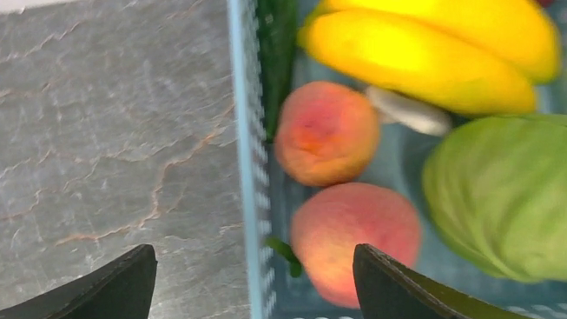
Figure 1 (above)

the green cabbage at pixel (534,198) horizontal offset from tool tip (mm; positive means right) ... +122
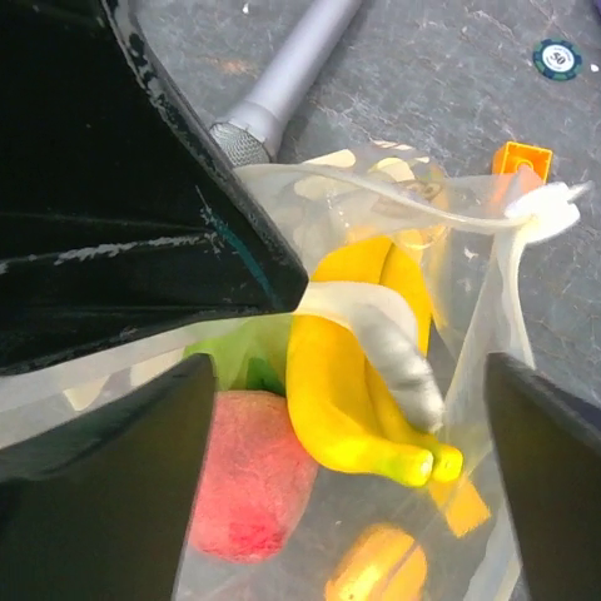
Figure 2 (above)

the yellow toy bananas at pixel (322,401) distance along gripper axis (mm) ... 21
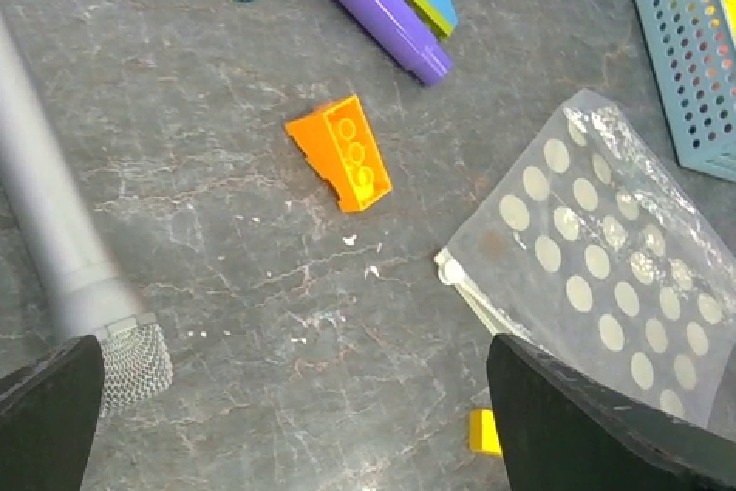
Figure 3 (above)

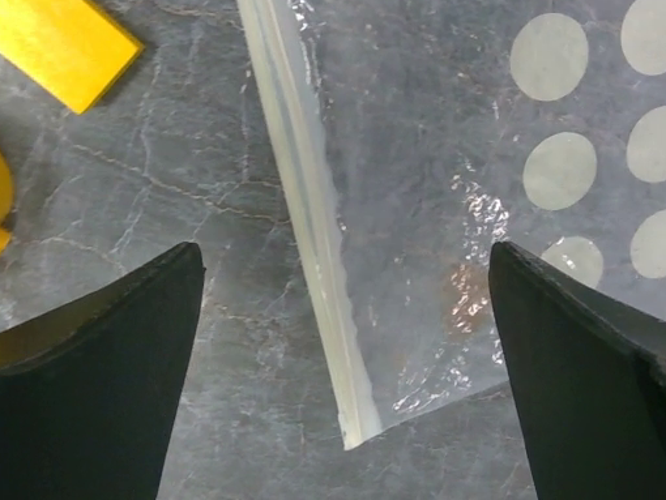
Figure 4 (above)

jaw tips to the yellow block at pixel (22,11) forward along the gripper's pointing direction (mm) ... 45
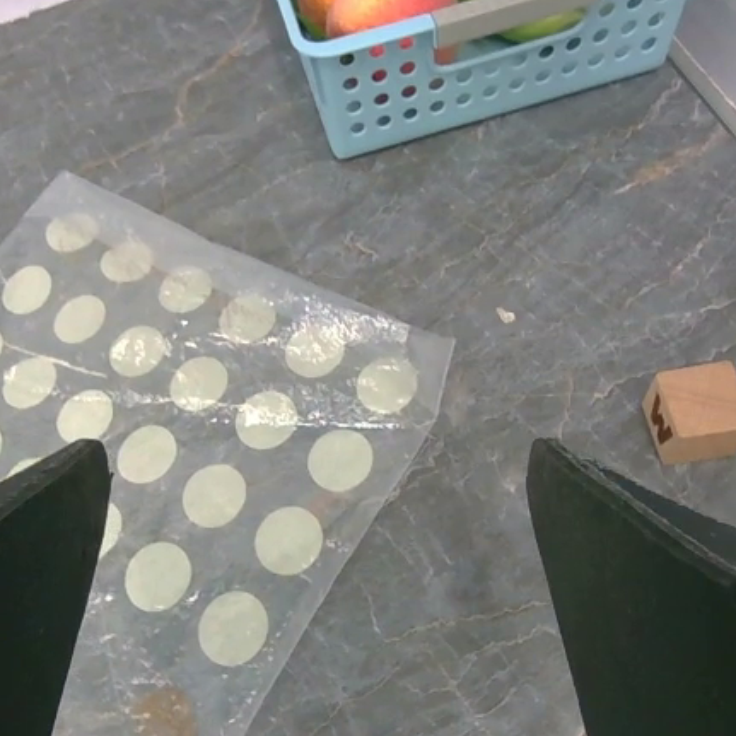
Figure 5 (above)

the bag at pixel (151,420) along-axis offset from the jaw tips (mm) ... 124
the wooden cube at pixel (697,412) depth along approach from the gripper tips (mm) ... 85
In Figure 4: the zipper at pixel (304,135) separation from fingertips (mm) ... 48
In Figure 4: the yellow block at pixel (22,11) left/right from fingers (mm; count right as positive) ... -83
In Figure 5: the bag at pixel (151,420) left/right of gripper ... left
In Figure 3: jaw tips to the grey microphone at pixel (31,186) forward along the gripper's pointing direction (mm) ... 140
